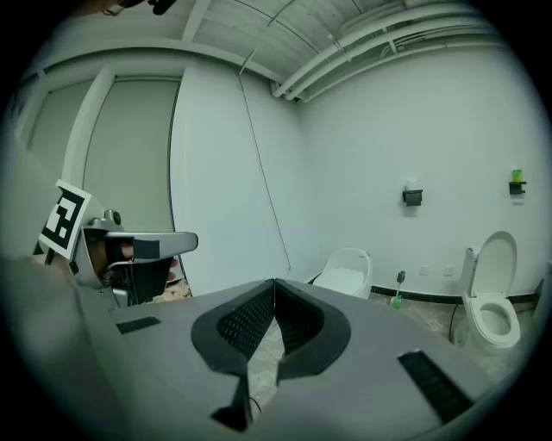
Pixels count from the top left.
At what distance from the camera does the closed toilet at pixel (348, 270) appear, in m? 1.058 meters.
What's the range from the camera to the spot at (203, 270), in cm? 83.6 centimeters.
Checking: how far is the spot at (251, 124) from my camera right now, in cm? 113.5 centimeters.
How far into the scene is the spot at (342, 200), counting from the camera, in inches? 56.2 inches.
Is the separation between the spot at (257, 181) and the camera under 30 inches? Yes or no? No.
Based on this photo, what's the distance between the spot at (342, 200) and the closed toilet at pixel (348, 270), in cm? 79.0 centimeters.
